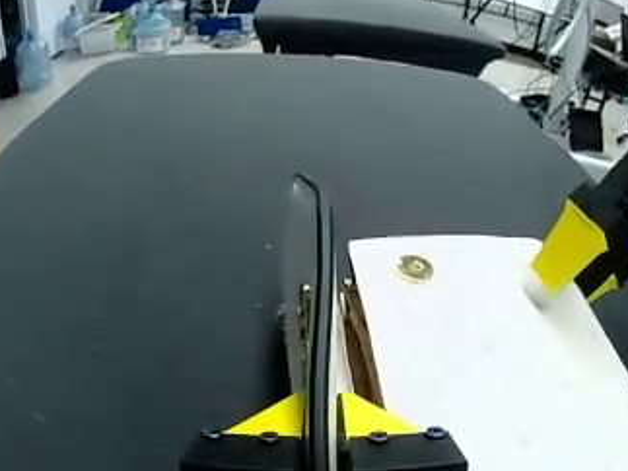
The extra depth of point (12, 135) over point (261, 205) is 176cm.
Point (152, 448) lies at roughly 17cm from the camera.
Relative to the camera, point (131, 374) sits at a depth of 20cm.
The distance between the lens and point (32, 207) is 31cm.
Out of point (88, 117) and point (121, 168), closest to the camera is point (121, 168).
The straight-line distance between point (152, 448) and point (121, 168) is 27cm.
